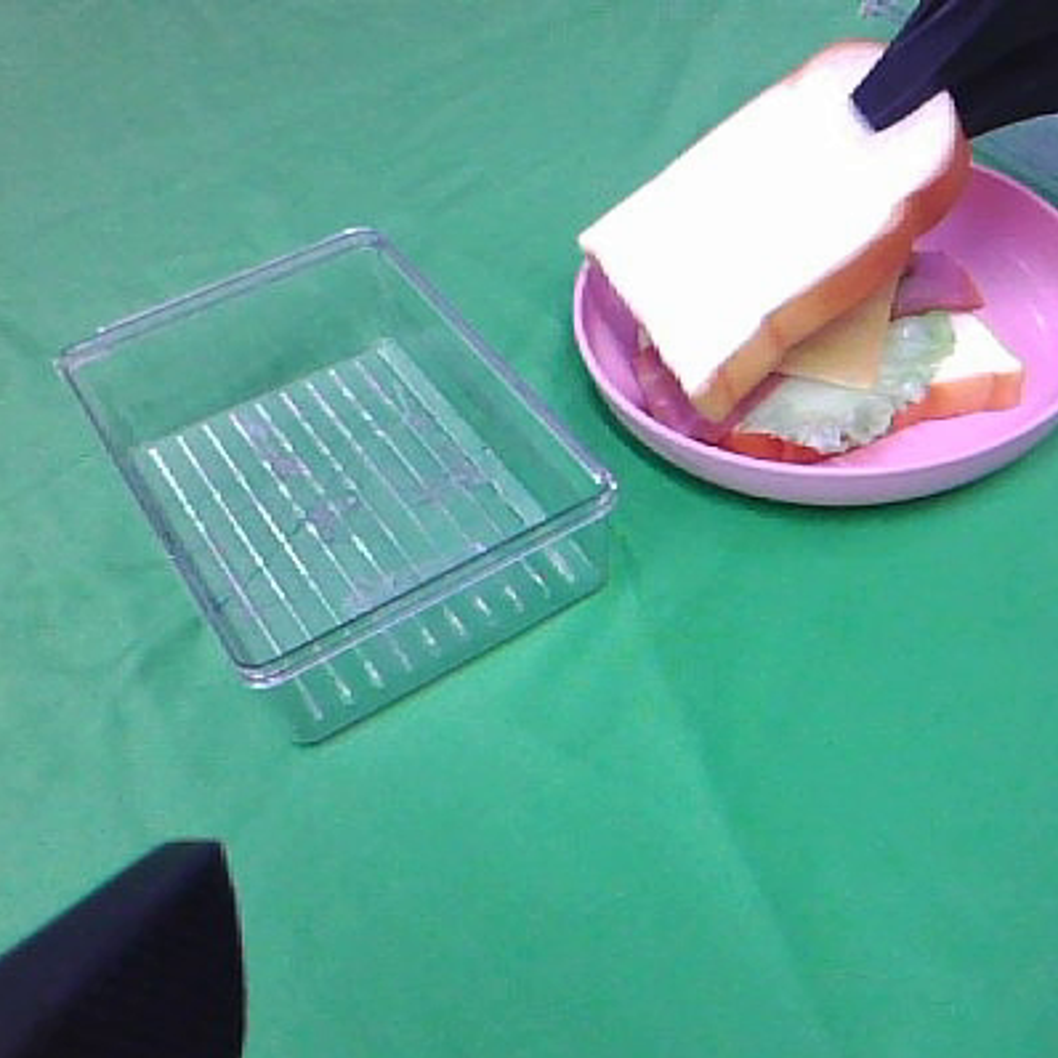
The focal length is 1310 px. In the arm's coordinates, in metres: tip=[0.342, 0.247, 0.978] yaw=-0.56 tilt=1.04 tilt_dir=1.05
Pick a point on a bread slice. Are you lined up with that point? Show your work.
Bread slice: pixel (790, 211)
Spot straight below the gripper: below the picture
Gap right in the picture ≈ 0.038 m
Gap up in the picture ≈ 0.339 m
Picture right, in the arm's axes = (cos(yaw), sin(yaw)) = (cos(-0.56), sin(-0.56)) = (0.847, -0.531)
Picture up, in the arm's axes = (-sin(yaw), cos(yaw)) = (0.531, 0.847)
Move = gap right · picture right + gap up · picture up = 0.038 · (0.847, -0.531) + 0.339 · (0.531, 0.847) = (0.212, 0.267) m
Goal = tip + move = (0.342, 0.247) + (0.212, 0.267) = (0.554, 0.514) m
Length of the move = √(0.212² + 0.267²) = 0.341 m
Lined up (within 0.02 m)? 0.341 ≥ 0.02, so no
